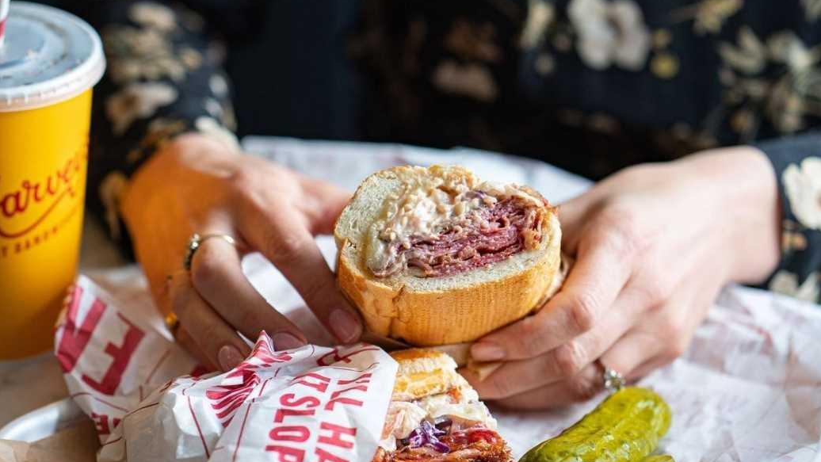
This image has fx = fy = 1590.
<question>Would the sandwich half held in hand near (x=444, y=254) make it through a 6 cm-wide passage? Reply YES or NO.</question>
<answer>NO</answer>
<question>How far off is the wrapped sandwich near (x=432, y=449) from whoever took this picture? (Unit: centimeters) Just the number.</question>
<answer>60.2</answer>
